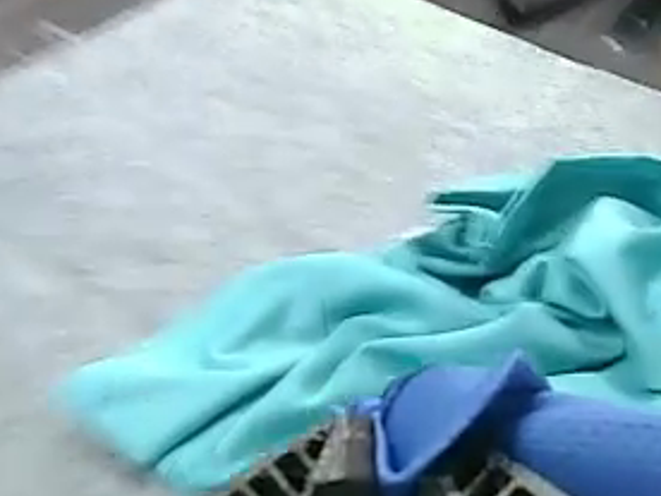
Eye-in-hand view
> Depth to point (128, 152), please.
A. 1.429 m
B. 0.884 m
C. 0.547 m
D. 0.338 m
C. 0.547 m
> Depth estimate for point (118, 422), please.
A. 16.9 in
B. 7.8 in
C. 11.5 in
A. 16.9 in
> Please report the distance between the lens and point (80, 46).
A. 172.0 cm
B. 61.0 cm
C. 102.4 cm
B. 61.0 cm
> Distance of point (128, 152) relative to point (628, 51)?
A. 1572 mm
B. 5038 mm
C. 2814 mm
A. 1572 mm
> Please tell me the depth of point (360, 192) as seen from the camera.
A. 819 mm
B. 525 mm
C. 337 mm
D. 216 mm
B. 525 mm
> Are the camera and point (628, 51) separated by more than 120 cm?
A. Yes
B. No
A. Yes
